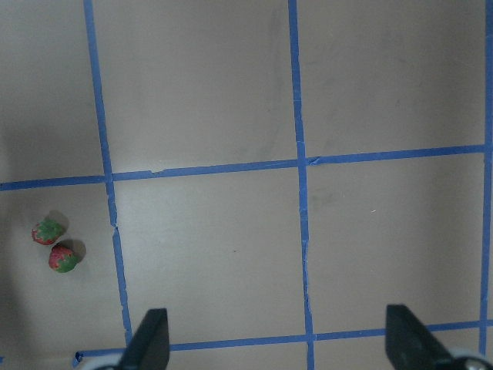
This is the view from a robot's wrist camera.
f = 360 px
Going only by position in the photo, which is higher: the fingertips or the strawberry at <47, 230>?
The strawberry at <47, 230>.
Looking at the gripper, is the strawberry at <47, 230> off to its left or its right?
left
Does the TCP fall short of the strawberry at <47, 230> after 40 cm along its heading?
Nope.
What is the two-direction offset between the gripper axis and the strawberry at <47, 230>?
26.0 cm to the left, then 2.6 cm down.
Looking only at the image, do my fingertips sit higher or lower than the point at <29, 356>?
Higher.
